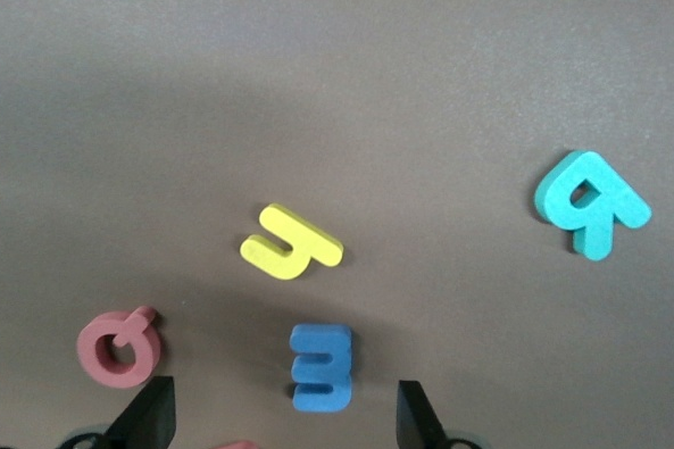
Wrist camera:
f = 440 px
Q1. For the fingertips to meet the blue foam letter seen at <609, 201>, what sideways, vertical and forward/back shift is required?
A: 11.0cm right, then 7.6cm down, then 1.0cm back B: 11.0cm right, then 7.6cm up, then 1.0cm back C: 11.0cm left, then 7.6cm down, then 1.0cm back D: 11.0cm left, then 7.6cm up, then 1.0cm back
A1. B

